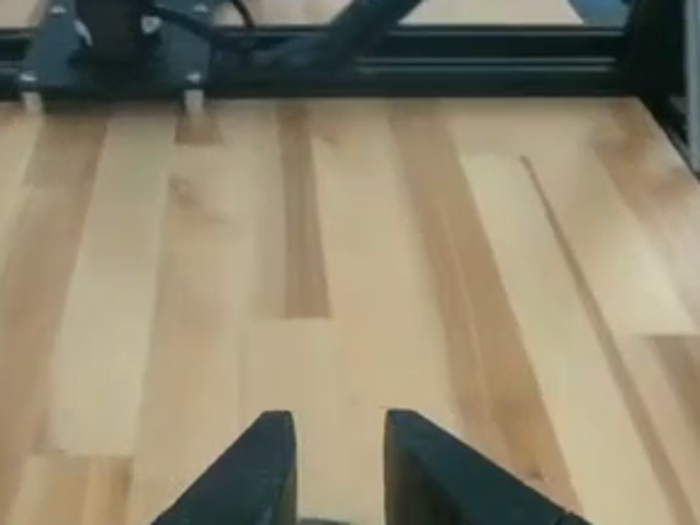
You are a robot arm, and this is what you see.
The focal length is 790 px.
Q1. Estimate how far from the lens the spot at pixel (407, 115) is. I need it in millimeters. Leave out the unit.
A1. 533

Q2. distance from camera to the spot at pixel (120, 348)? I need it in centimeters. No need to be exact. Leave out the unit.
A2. 36

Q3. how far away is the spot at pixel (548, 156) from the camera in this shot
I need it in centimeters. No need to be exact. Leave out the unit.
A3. 50

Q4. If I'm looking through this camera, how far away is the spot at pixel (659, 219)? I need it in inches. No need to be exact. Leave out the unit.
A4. 18

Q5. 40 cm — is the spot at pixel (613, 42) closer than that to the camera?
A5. no

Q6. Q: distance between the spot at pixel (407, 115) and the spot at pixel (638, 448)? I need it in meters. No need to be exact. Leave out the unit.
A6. 0.28

